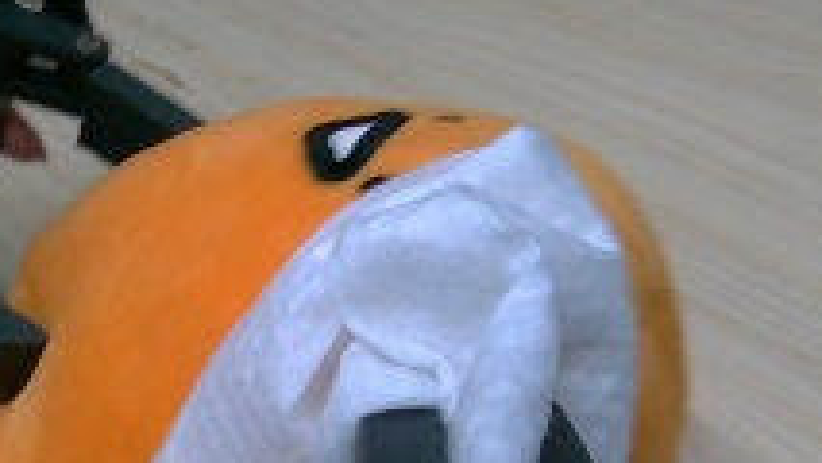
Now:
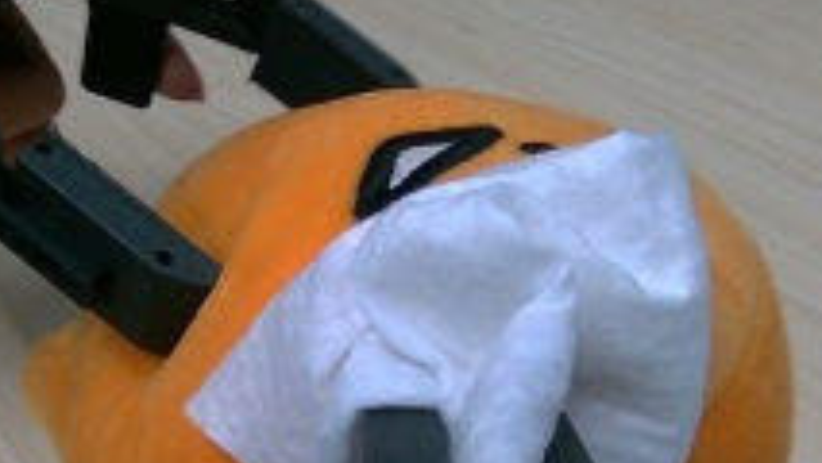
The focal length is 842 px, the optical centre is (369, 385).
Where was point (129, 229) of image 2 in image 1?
moved
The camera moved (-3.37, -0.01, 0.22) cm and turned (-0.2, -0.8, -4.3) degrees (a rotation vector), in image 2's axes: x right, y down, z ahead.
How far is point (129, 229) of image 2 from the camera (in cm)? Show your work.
Match in image 1: it moved, so can't triangulate
Depth ≈ 12.8 cm
